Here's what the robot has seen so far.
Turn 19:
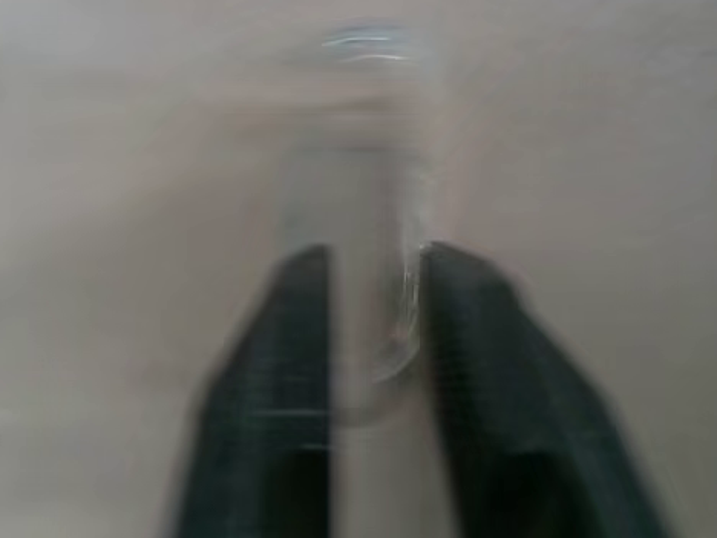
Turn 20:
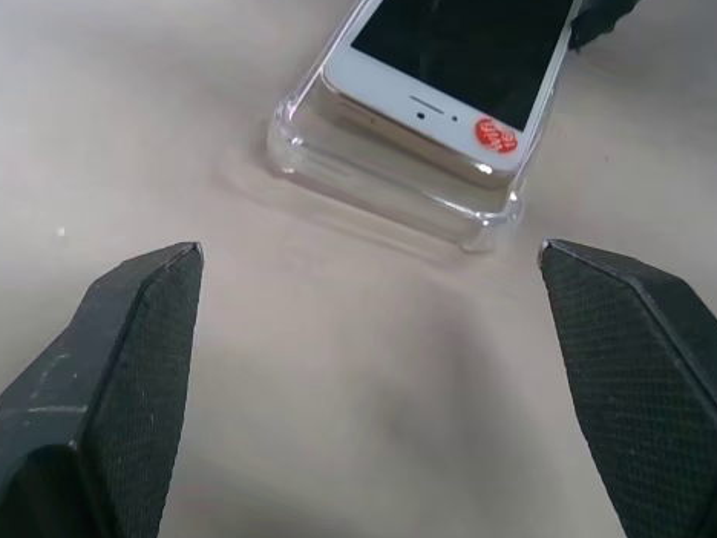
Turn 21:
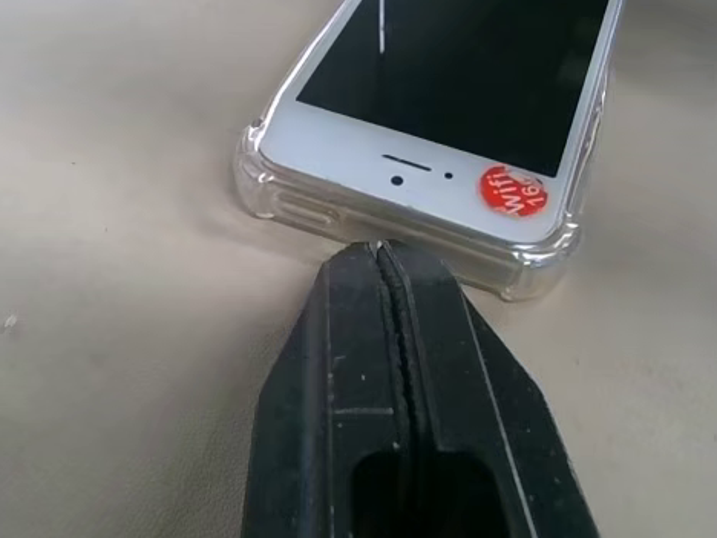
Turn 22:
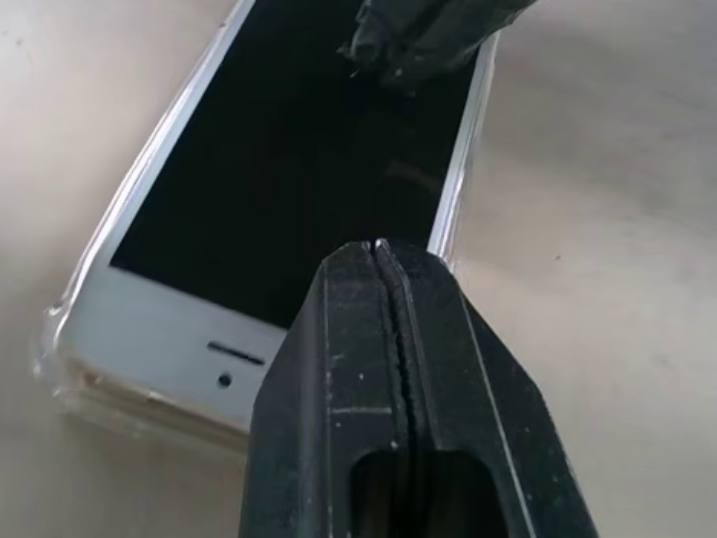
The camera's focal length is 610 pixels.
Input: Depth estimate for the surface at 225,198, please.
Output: ~0.111 m.
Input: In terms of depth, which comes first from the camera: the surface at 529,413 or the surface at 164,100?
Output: The surface at 529,413.
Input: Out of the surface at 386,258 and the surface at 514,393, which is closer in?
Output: The surface at 514,393.
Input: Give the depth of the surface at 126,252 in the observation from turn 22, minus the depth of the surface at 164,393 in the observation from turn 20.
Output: 0.023 m.
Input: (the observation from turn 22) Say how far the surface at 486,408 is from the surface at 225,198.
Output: ~0.067 m.
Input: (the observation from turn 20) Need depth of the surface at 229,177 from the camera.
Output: ~0.136 m.
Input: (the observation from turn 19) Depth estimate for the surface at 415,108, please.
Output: ~0.110 m.
